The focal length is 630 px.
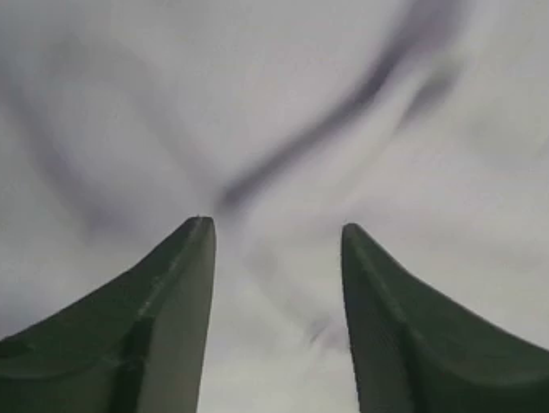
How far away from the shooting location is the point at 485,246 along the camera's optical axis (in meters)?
0.266

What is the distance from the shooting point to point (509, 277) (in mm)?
276

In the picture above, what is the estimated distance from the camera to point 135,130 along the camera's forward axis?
221 millimetres

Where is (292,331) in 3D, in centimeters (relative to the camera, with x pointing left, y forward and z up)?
(-0.8, 27.3, -5.3)

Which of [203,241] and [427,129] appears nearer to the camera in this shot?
[203,241]

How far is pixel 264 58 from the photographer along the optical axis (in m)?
0.211

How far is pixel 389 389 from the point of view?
0.276 ft

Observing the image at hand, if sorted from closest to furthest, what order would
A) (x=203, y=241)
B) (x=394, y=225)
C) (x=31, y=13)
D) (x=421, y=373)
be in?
(x=421, y=373) → (x=203, y=241) → (x=31, y=13) → (x=394, y=225)

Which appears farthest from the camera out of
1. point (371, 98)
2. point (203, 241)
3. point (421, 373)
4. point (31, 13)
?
point (371, 98)

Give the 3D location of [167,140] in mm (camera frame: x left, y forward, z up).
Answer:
(38, 223, 24)

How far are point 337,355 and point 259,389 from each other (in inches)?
1.50

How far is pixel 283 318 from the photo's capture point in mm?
269

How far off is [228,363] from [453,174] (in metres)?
0.124

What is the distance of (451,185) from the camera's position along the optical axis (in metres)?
0.247

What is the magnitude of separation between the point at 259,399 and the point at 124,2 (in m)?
0.181

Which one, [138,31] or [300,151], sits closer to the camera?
[138,31]

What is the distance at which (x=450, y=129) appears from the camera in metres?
0.234

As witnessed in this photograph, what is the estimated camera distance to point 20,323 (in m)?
0.252

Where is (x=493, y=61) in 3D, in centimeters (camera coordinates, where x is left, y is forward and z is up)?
(-8.0, 22.6, 5.3)

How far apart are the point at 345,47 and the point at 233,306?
0.377 feet

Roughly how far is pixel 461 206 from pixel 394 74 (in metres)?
0.065

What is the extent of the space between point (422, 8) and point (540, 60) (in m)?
0.052

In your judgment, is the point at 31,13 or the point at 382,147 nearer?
the point at 31,13
